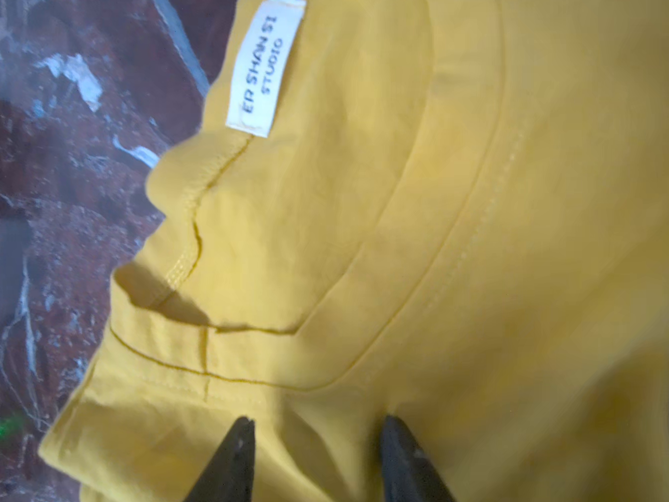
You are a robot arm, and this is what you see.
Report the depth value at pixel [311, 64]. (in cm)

That's 9.9cm.

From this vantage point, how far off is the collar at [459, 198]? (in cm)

I'd estimate 8.8cm.

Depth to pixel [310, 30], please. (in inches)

Depth: 3.9in.

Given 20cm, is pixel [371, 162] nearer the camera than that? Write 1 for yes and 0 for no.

1

